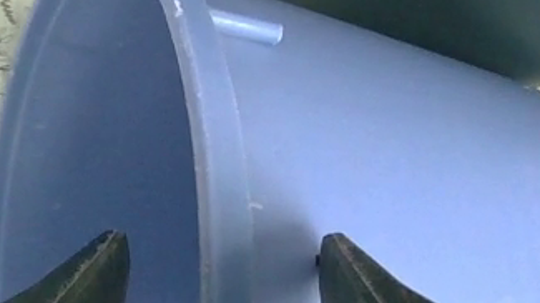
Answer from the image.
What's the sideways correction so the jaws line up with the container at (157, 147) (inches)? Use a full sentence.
The lateral shift required before the jaws line up with the container at (157, 147) is 1.1 in to the left.
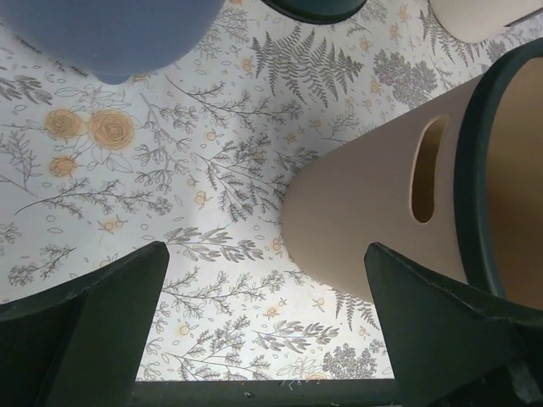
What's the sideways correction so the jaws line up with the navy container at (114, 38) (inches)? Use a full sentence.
The lateral shift required before the jaws line up with the navy container at (114, 38) is 4.2 in to the left.
